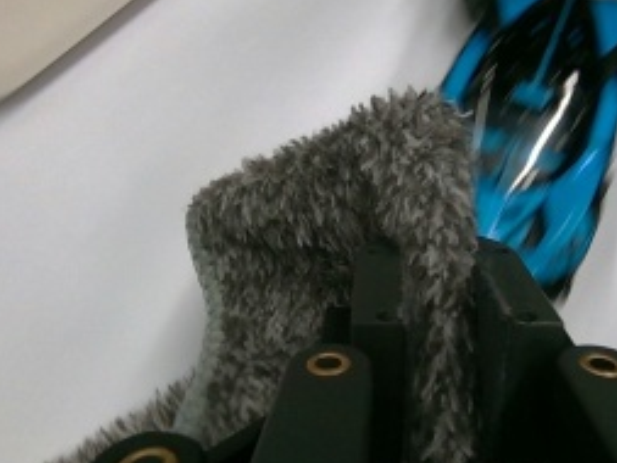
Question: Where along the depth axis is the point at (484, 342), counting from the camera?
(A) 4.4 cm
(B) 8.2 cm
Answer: B

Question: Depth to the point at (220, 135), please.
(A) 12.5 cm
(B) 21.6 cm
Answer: B

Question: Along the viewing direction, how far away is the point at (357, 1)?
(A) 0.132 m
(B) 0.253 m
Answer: B

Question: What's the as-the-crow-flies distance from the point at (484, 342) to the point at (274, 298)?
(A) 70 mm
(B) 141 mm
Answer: A

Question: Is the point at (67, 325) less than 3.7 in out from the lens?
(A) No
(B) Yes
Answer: A

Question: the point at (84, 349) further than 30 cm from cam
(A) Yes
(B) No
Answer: B

